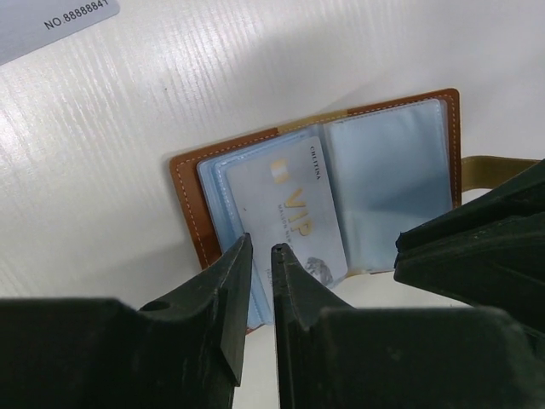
**Question:** How deep is the tan strap located at x=499, y=169 relative to the fingertips, in the gripper's pointing direction, in cm?
**Answer:** 5.6 centimetres

**Question:** Please tell me the depth of the grey card marked VIP located at x=293, y=209 as seen from the camera. [cm]
**Answer:** 17.9 centimetres

**Question:** How far should you strafe to line up with the grey card marked VIP located at x=293, y=209, in cm?
**Answer:** Right by 1.6 centimetres

**Question:** whats the distance to the printed number located at x=78, y=14 from the gripper fingers
[cm]
**Answer:** 11.8 centimetres

